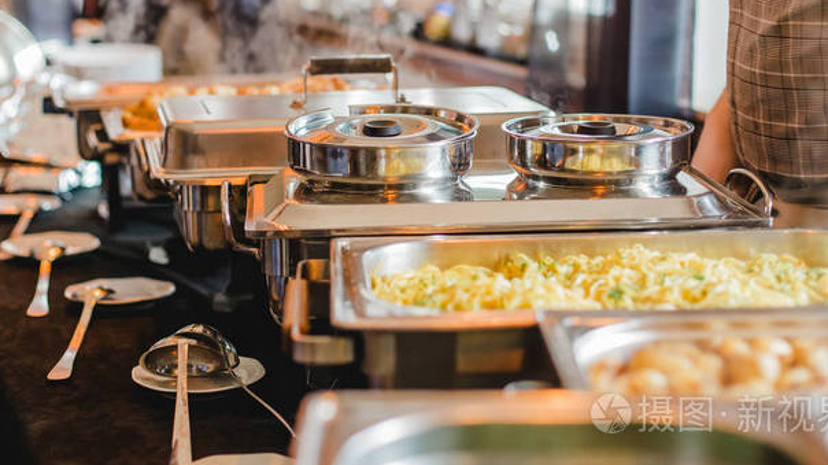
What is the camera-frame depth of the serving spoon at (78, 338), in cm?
159.3
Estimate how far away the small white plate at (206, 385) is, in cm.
139.3
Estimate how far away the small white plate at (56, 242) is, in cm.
216.3
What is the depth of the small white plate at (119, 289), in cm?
182.3
